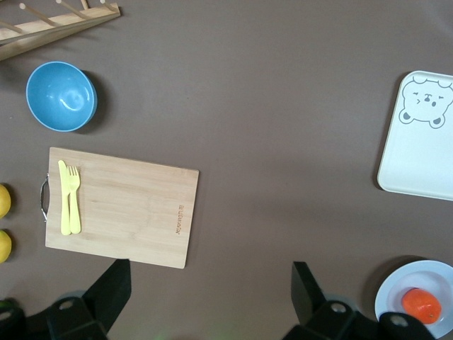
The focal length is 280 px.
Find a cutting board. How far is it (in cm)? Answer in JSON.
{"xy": [136, 205], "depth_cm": 61.8}
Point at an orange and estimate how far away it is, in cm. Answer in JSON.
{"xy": [420, 304], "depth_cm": 63.6}
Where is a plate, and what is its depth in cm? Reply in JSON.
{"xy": [429, 275], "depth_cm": 66.0}
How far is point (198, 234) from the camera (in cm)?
64.5
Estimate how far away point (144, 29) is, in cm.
56.7
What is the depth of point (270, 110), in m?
0.599
